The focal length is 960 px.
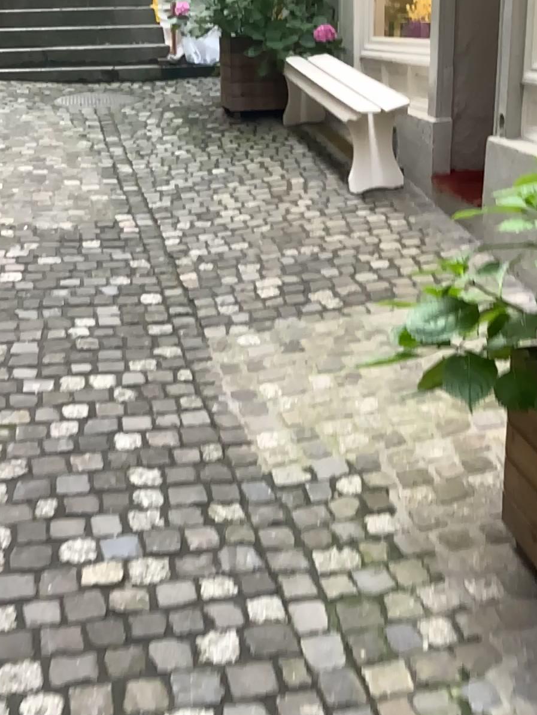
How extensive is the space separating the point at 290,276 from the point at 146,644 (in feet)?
7.30

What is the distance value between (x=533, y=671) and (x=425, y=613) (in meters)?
0.28

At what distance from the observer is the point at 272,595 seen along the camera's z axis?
2.25 metres

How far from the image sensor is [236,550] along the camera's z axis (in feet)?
7.91

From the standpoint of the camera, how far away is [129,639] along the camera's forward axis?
209 cm

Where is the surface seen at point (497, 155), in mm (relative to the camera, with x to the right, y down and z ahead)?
(946, -835, 4001)

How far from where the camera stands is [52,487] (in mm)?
2628

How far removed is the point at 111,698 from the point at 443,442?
1325 mm

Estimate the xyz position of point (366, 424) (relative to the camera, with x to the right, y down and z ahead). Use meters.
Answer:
(0.30, 0.21, 2.97)

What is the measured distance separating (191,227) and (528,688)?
3.14m

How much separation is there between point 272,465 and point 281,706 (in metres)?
0.93

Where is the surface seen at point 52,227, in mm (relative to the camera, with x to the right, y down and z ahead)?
(-1022, -616, 4561)

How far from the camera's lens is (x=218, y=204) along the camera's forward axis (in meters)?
4.99

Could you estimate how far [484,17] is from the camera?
3.97 metres

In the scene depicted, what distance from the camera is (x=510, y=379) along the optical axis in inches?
81.8

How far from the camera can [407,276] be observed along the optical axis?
13.2 ft

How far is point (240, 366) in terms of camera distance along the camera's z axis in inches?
132
